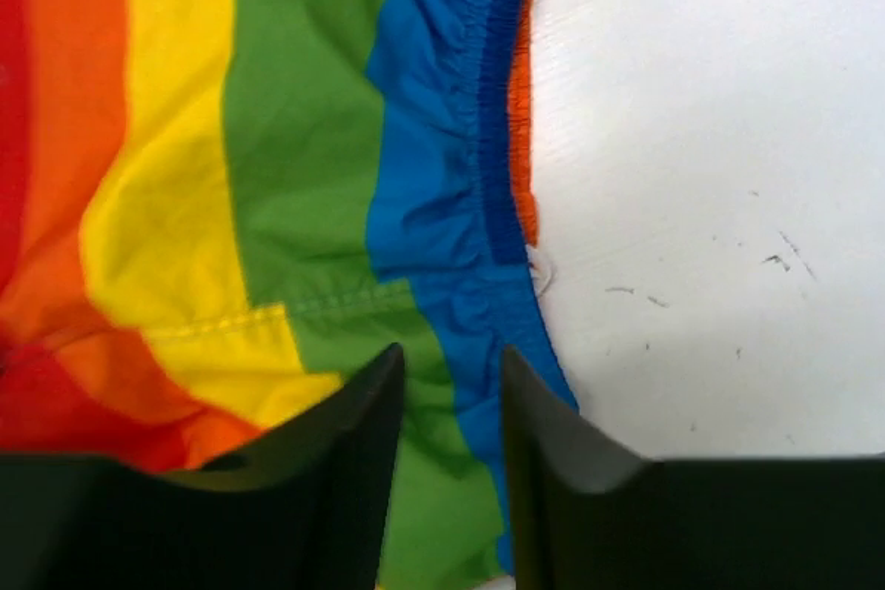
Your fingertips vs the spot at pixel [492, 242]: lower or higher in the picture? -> lower
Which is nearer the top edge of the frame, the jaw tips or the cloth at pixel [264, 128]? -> the cloth at pixel [264, 128]
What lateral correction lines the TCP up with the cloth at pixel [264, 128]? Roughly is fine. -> left 0.09 m
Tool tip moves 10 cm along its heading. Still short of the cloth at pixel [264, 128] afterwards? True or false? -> true
